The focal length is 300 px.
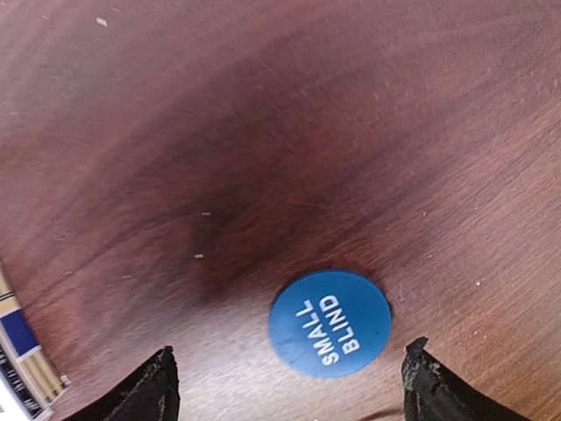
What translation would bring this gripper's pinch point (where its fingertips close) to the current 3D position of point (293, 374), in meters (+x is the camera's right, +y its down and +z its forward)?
(0.002, 0.017, 0.022)

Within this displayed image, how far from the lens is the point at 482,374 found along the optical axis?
11.1 cm

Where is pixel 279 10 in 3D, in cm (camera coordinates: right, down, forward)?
(-0.2, -7.9, 10.1)

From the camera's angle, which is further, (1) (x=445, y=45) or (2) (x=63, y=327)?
(2) (x=63, y=327)

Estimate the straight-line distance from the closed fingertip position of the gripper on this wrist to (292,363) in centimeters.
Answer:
2.0

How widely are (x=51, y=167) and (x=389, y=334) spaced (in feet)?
0.562

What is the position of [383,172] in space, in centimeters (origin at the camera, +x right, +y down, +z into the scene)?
(3.6, -1.3, 10.5)

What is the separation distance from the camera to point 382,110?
4.06 inches

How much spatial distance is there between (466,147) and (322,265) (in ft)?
0.246

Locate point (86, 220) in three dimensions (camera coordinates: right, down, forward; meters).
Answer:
(-0.089, 0.005, 0.112)

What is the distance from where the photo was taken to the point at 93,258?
114 millimetres

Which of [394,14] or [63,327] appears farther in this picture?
[63,327]

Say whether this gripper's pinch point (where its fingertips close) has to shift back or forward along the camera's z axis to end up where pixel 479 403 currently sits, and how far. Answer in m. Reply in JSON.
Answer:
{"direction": "back", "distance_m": 0.041}

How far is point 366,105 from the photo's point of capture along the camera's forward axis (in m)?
0.103

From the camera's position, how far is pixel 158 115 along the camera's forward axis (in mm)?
107

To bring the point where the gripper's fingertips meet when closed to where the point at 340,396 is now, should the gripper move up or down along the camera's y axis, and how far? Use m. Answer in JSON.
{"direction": "down", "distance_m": 0.031}

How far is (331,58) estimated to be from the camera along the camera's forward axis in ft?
0.335

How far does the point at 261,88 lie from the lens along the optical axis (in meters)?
0.104

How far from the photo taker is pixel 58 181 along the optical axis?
0.365ft

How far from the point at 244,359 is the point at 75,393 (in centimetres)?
12.0

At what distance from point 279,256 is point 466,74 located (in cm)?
10.8

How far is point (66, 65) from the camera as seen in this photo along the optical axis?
0.106 m

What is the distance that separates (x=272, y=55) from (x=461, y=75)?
3.07 inches

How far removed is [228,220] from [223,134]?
0.032m
